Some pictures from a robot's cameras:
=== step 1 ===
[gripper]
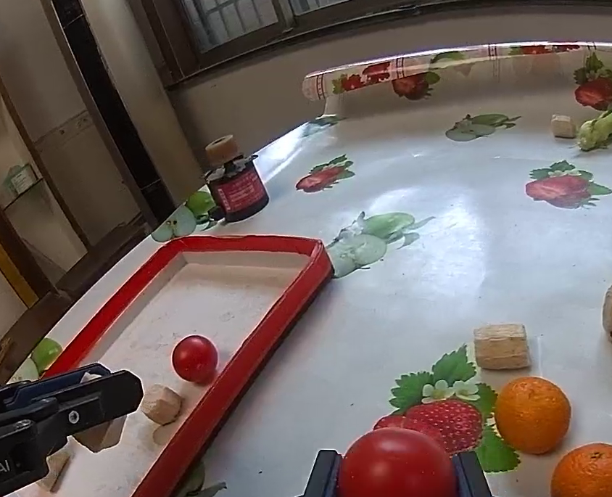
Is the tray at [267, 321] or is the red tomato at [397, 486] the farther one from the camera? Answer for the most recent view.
The tray.
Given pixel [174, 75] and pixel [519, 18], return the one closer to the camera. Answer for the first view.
Pixel [519, 18].
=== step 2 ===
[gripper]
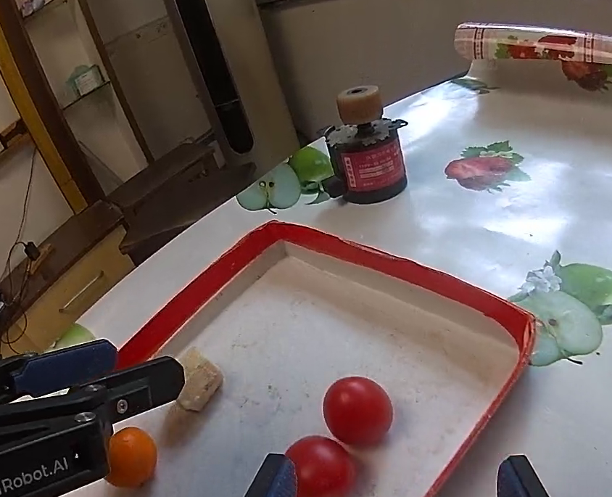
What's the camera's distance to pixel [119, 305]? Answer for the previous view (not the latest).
About 40.6 cm.
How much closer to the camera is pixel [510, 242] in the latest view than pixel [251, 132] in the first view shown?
174.5 cm.
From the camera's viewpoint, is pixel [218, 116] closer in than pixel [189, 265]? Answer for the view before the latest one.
No.
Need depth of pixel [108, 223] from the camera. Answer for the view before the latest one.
About 219.9 cm.
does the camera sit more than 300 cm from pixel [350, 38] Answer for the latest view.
No.
